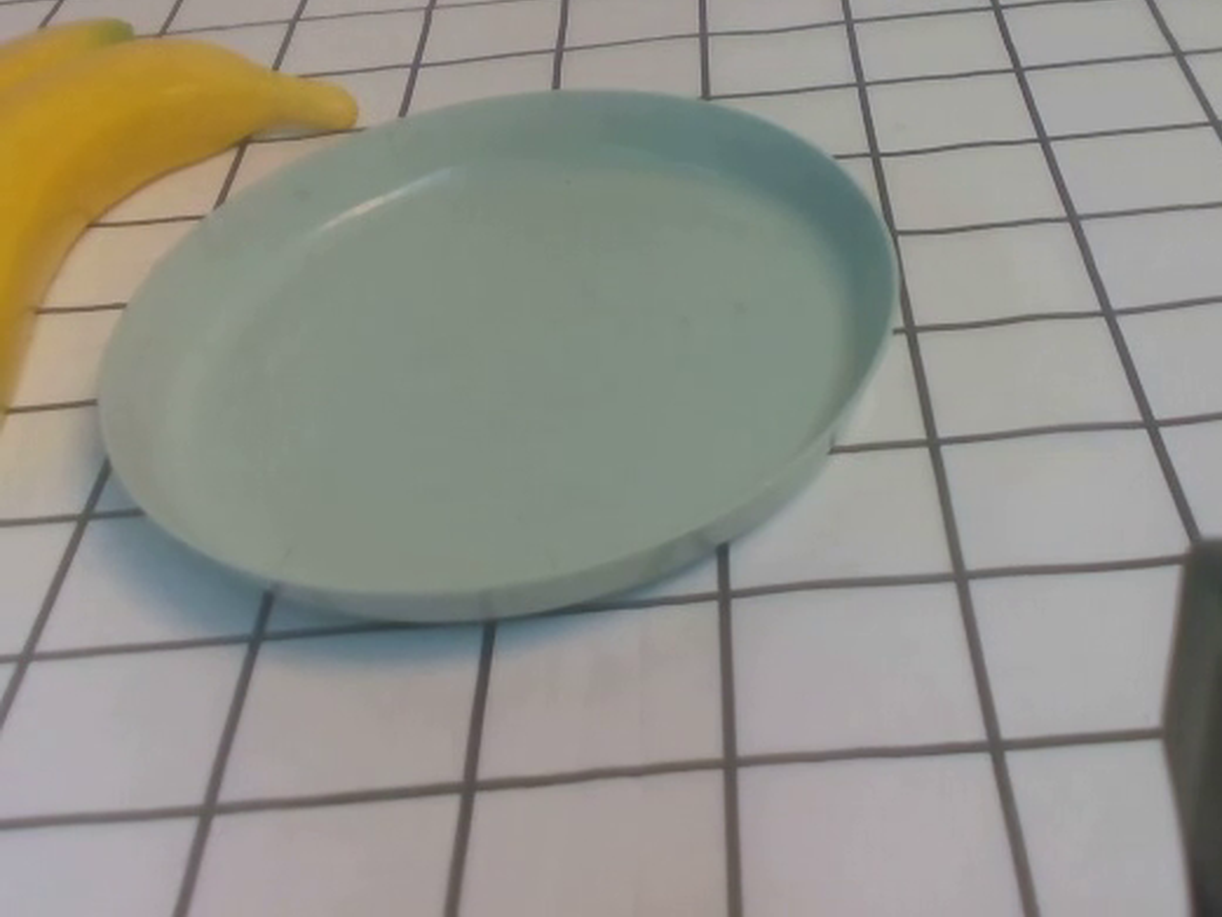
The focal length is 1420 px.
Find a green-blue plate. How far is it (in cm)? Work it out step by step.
Location: (493, 355)
Edges: (105, 437), (894, 279)
Size in pixels = sqrt((894 - 105)^2 + (437 - 279)^2) = 805 px
Real size: about 18.7 cm
Distance from the camera = focal length * real size / size in pixels = 1420 * 18.7 / 805 = 33.0 cm
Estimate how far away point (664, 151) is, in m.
0.411
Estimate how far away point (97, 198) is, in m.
0.413
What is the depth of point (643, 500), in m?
0.316
